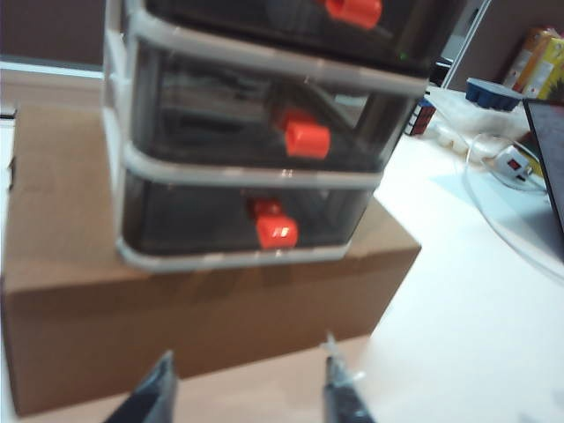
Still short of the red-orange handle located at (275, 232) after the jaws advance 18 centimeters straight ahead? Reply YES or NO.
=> NO.
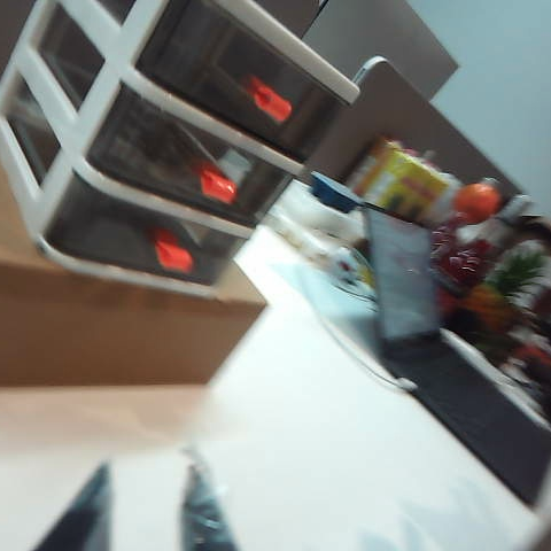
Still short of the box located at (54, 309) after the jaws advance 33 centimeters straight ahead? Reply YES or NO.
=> NO.
